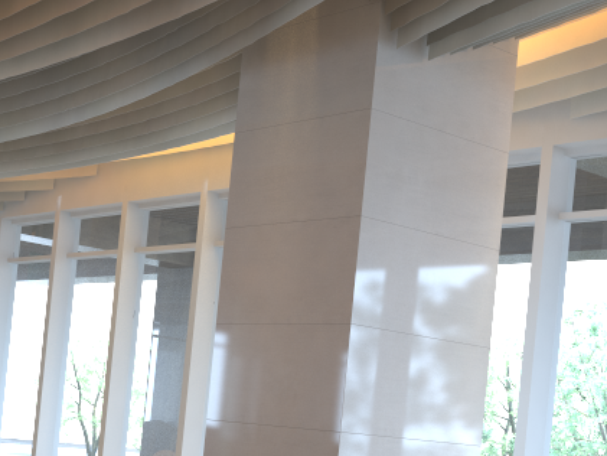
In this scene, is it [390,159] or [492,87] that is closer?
[390,159]

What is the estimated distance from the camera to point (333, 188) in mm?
7686

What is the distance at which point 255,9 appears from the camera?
770 cm

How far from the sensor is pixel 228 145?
12571 millimetres

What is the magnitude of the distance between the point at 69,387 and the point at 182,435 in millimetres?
2546

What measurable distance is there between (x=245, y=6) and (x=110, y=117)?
373cm

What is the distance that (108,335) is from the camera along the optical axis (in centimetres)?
1398

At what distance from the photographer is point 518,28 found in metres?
7.42

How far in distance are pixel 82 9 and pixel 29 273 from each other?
7782 millimetres

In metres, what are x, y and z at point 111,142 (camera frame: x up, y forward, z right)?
(0.74, 11.27, -1.68)

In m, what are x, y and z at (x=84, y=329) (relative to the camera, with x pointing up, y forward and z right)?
(-1.14, 14.36, -2.48)

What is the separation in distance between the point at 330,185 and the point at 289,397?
129 centimetres

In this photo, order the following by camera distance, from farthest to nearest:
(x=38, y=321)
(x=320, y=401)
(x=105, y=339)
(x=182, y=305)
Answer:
(x=38, y=321), (x=105, y=339), (x=182, y=305), (x=320, y=401)

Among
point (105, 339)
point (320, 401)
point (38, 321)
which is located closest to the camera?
point (320, 401)

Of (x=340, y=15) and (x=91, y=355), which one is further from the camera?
(x=91, y=355)

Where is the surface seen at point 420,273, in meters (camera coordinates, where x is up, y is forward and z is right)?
(-0.28, 7.78, 0.70)

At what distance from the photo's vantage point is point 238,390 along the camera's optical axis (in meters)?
8.01

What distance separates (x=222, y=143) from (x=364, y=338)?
213 inches

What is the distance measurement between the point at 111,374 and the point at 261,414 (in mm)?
5924

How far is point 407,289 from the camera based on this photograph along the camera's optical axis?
7700 millimetres

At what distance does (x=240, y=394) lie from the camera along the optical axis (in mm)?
7992

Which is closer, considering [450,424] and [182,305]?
[450,424]

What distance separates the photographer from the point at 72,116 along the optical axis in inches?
406
